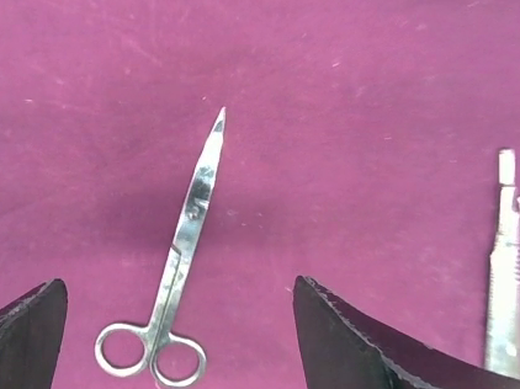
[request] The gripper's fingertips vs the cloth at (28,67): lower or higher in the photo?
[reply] lower
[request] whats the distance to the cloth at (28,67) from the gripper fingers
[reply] roughly 11.7 centimetres
